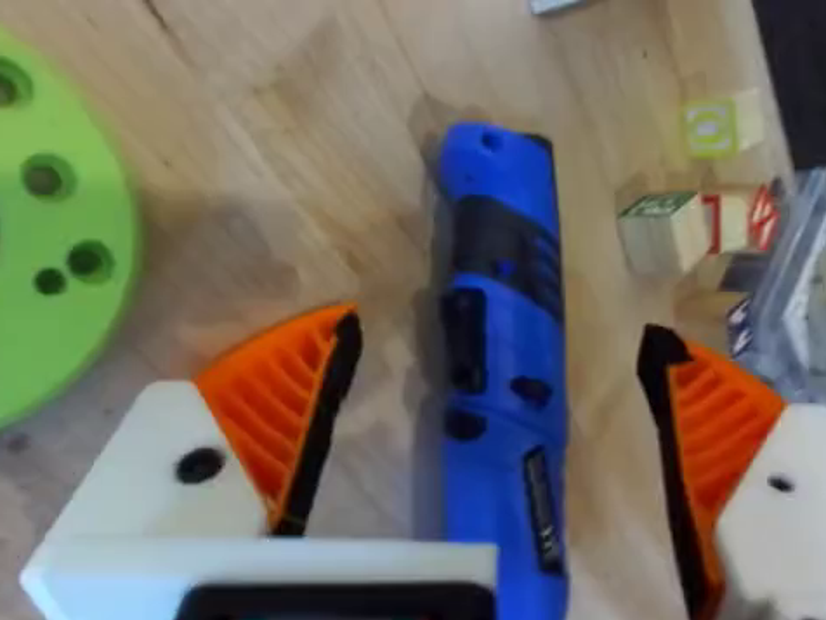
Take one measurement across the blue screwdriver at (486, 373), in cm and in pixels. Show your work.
Physical span: about 4.2 cm
Edge pixels: (444, 373), (564, 373)
Span in pixels = 564 - 444 = 120 px
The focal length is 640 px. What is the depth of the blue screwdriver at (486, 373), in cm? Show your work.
Depth = focal length * physical span / span in pixels = 640 * 4.2 / 120 = 22.4 cm
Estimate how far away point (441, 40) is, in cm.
22.3
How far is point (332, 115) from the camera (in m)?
0.196
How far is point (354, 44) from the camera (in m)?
0.199
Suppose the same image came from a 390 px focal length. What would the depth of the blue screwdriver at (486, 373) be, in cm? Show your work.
Depth = focal length * physical span / span in pixels = 390 * 4.2 / 120 = 13.7 cm
